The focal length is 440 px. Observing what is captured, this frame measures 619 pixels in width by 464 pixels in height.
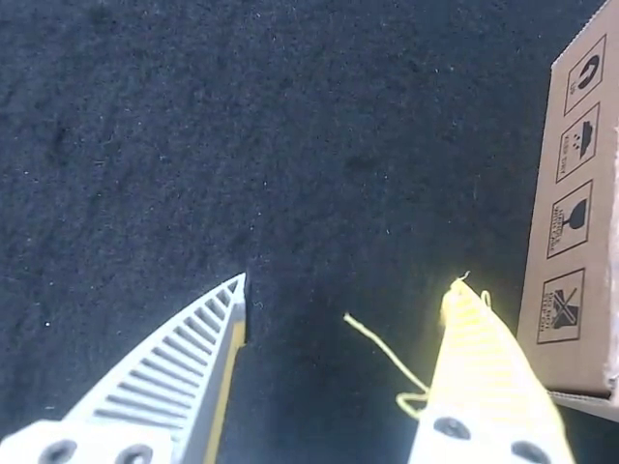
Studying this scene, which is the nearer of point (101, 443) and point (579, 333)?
point (101, 443)

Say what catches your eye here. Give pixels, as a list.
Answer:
- loose yellow thread [392,355]

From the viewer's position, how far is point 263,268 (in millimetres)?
171

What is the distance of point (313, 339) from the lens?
0.537 ft

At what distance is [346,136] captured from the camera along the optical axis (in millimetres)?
192

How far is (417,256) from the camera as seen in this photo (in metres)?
0.176

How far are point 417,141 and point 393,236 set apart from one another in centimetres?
4.6

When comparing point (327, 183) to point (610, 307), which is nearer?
point (610, 307)

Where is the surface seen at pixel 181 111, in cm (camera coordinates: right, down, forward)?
(-5.0, -5.0, 19.2)

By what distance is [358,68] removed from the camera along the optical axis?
0.670ft

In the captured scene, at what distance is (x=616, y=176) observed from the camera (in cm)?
13.8

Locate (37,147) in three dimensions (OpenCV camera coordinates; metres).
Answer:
(-0.108, -0.033, 0.183)

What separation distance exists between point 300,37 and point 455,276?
12.9 centimetres

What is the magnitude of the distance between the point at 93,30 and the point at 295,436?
194 mm

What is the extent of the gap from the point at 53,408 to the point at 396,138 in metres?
0.168

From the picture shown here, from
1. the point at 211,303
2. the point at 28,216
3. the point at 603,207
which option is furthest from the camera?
the point at 28,216

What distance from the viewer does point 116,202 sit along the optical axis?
177 millimetres

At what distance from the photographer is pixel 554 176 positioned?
0.178m
